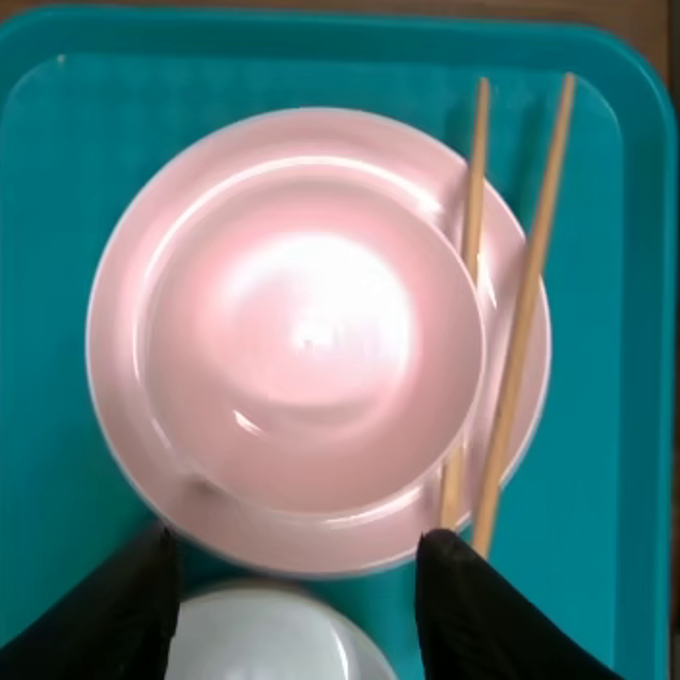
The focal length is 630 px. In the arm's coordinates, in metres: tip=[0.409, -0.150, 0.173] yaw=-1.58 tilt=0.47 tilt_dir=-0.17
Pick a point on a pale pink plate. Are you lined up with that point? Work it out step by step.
Pale pink plate: at (288, 379)
Going straight down, the gripper lands at: (266, 418)
Gap right in the image: about 0.009 m
Gap up in the image: about 0.016 m
Image right, in the arm's axes = (cos(yaw), sin(yaw)) = (cos(-1.58), sin(-1.58)) = (-0.009, -1.000)
Image up, in the arm's axes = (-sin(yaw), cos(yaw)) = (1.000, -0.009)
Move = gap right * image right + gap up * image up = 0.009 * (-0.009, -1.000) + 0.016 * (1.000, -0.009) = (0.016, -0.009) m
New position = tip + move = (0.409, -0.150) + (0.016, -0.009) = (0.425, -0.159) m
Length of the move = sqrt(0.016^2 + (-0.009)^2) = 0.018 m
Lined up (within 0.02 m)? 0.018 < 0.02, so yes
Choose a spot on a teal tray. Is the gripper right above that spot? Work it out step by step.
Teal tray: at (95, 84)
Going straight down, the gripper lands at: (266, 418)
Gap right in the image: about -0.073 m
Gap up in the image: about 0.140 m
Image right, in the arm's axes = (cos(yaw), sin(yaw)) = (cos(-1.58), sin(-1.58)) = (-0.009, -1.000)
Image up, in the arm's axes = (-sin(yaw), cos(yaw)) = (1.000, -0.009)
Move = gap right * image right + gap up * image up = -0.073 * (-0.009, -1.000) + 0.140 * (1.000, -0.009) = (0.141, 0.072) m
New position = tip + move = (0.409, -0.150) + (0.141, 0.072) = (0.550, -0.078) m
Length of the move = sqrt(0.141^2 + 0.072^2) = 0.158 m
Lined up (within 0.02 m)? 0.158 >= 0.02, so no
